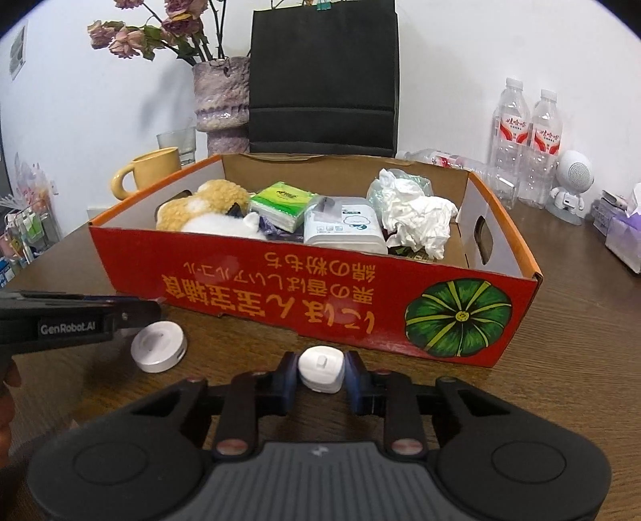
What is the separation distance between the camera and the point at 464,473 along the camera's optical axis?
0.044 m

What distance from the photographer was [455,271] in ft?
0.435

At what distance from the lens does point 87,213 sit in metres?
1.010

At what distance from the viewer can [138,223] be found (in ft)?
0.832

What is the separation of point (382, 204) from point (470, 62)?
433 mm

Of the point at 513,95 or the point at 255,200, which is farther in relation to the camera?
the point at 513,95

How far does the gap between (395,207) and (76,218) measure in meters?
1.555

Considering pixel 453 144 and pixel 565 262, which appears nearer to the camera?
pixel 565 262

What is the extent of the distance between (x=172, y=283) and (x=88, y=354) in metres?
0.094

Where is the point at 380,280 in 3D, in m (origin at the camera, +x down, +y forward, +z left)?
(-0.005, 0.148, -0.030)

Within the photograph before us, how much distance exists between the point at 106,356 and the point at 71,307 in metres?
0.092

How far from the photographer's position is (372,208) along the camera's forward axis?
0.861ft

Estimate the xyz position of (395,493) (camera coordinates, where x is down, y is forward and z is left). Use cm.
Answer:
(3.6, 4.2, -1.3)

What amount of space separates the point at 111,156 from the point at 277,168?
2.801 ft

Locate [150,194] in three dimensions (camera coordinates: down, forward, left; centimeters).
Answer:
(-9.9, 26.3, 17.8)

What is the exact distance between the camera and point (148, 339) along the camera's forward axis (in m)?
0.179

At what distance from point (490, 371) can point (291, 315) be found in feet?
0.445

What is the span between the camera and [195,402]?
73 mm

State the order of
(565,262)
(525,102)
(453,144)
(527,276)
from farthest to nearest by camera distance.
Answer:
(453,144), (525,102), (565,262), (527,276)

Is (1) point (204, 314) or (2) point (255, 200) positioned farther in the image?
(2) point (255, 200)

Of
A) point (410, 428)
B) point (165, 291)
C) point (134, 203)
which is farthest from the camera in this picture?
point (134, 203)

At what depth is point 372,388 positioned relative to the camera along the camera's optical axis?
3.72 inches

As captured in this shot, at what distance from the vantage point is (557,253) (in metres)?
0.296
